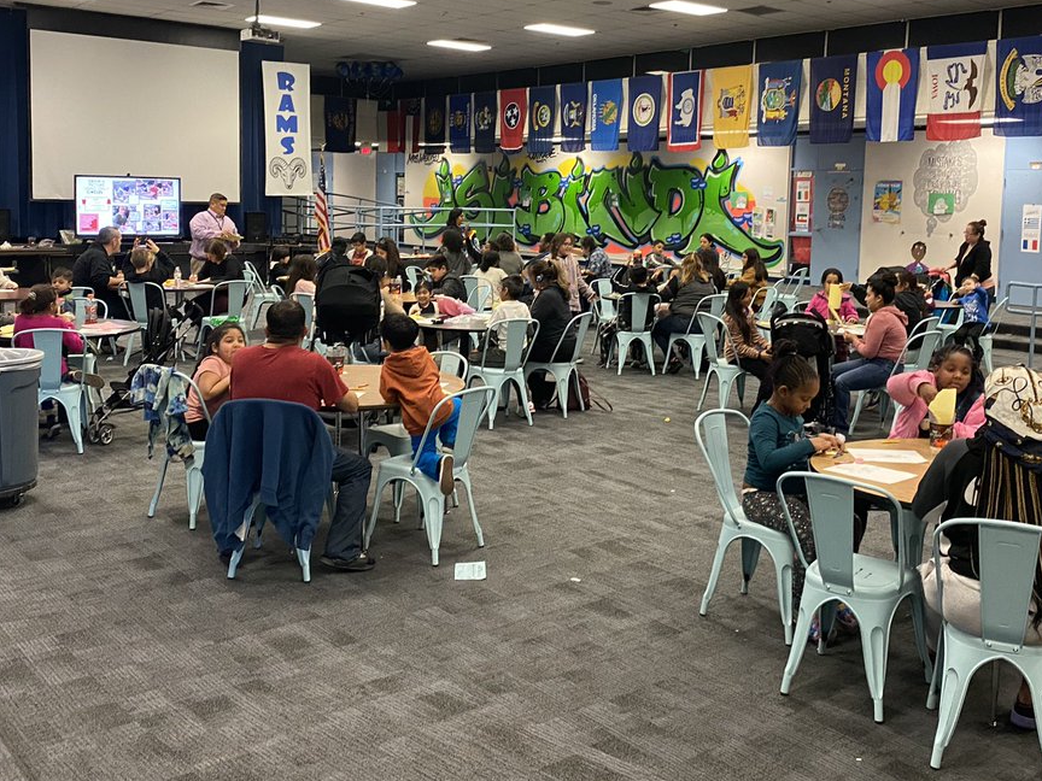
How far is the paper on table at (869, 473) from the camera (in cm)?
372.1
